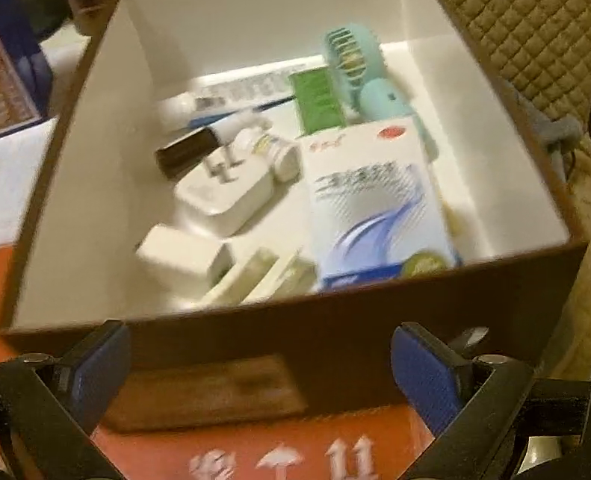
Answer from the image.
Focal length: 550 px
What depth does the camera see the spot at pixel (121, 444) at? Round it. Answer in a sentence.
Answer:
That's 29 cm.
I want to know how far the spot at pixel (421, 472) is from the camera. Round it. Answer in a sentence.
Answer:
It's roughly 6 cm from the lens.
I want the one farther from the camera, the spot at pixel (115, 309) or the spot at pixel (429, 376). Answer in a sentence.
Answer:
I'd go with the spot at pixel (115, 309).
Q: distance between the spot at pixel (115, 309) and the spot at pixel (421, 51)? Round it. Answer in a sentence.
Answer:
The distance is about 31 cm.
Tell me if the spot at pixel (179, 366) is farther away than the spot at pixel (226, 28). (Y/N)
Answer:
N.
